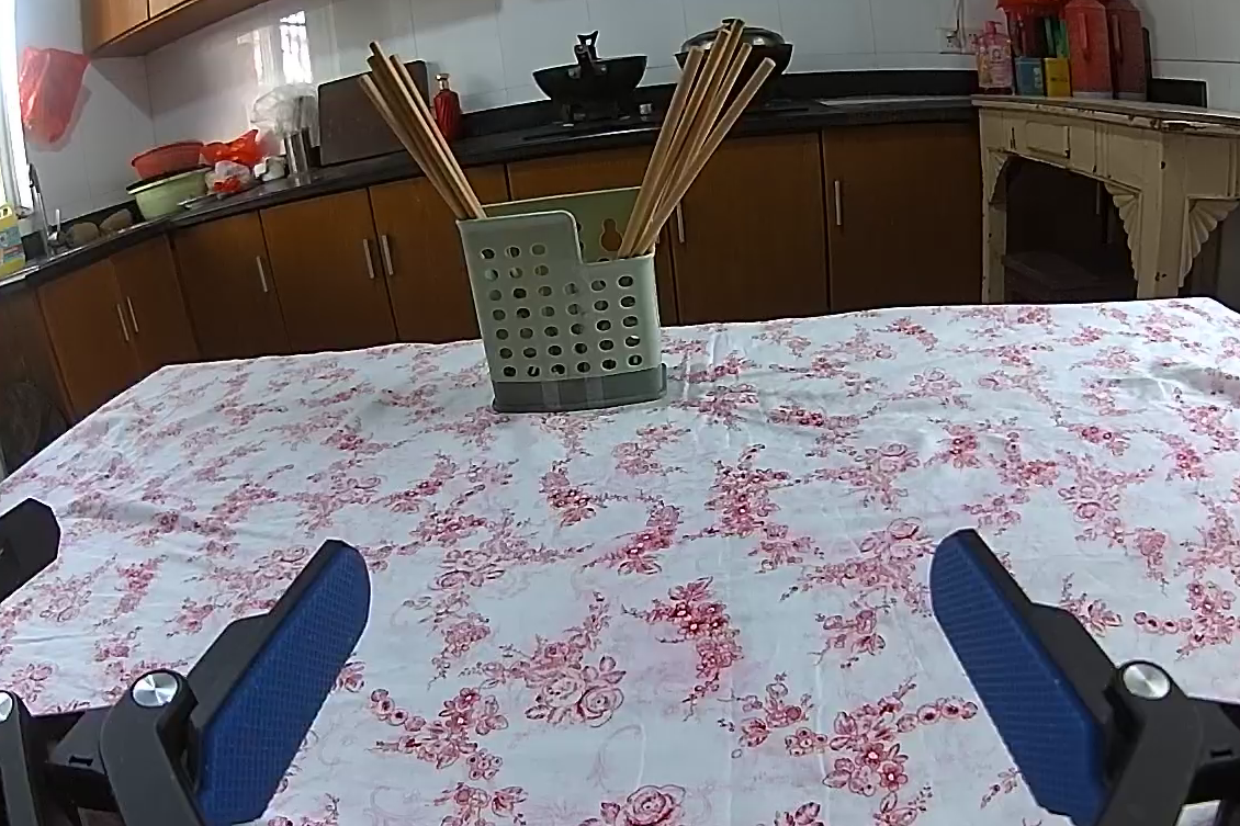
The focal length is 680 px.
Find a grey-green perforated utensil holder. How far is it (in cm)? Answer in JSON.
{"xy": [571, 315], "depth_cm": 45.7}
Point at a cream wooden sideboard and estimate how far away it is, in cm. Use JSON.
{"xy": [1174, 167], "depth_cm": 70.7}
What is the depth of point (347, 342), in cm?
178.0
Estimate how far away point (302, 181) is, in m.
1.740
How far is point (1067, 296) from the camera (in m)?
1.138
